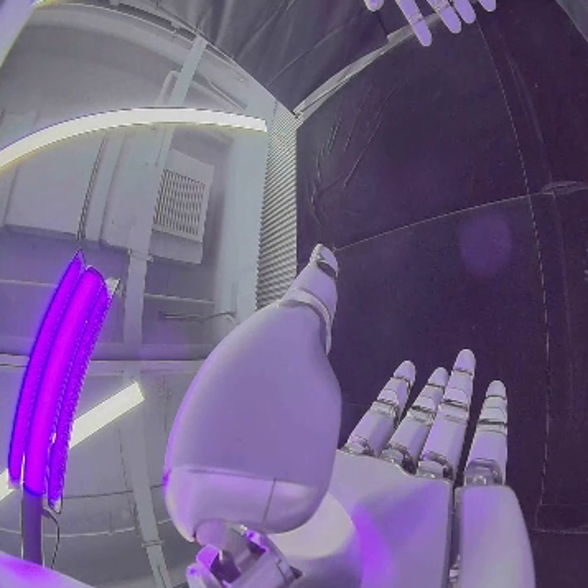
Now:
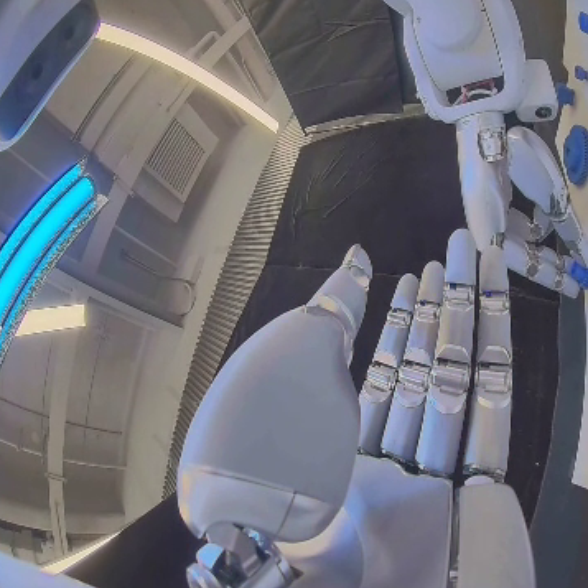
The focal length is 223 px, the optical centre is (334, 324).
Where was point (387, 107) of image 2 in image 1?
[372, 45]
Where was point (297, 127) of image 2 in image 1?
[285, 113]
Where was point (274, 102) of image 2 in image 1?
[254, 102]
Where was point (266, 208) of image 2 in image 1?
[280, 208]
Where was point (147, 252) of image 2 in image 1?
[182, 304]
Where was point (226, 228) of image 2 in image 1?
[249, 245]
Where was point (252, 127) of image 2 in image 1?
[241, 138]
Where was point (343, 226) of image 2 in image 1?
[366, 188]
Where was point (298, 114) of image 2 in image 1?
[283, 99]
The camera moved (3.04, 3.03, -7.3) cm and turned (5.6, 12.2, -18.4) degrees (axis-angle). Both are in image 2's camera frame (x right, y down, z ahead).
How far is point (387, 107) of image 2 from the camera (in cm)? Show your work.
Same point in image 1: (372, 45)
Lens distortion: too large to triangulate
Estimated depth ≈ 90.5 cm
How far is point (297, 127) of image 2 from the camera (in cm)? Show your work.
Same point in image 1: (285, 113)
Lens distortion: too large to triangulate
Estimated depth ≈ 140.6 cm
